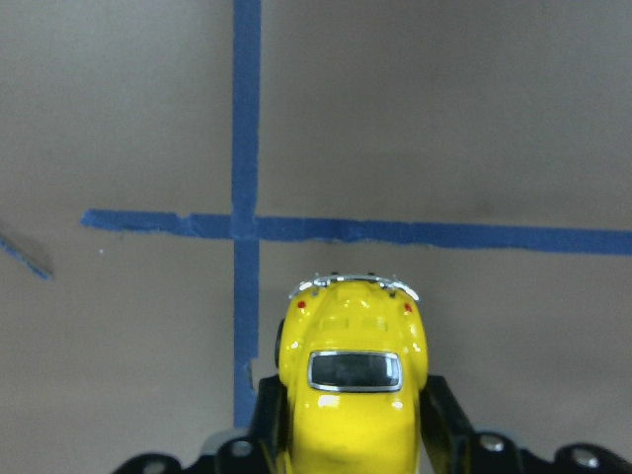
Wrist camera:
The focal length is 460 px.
Is the separation between point [502, 252] and the camera under 80 mm?
=> Nope
Tell me the distance from the viewpoint to the car at [351, 379]. Report lengths in mm. A rough figure will do.
=> 128 mm
Tell me the distance from the viewpoint to point [88, 227]. Report lengths in mm. A rough figure will do.
=> 180 mm
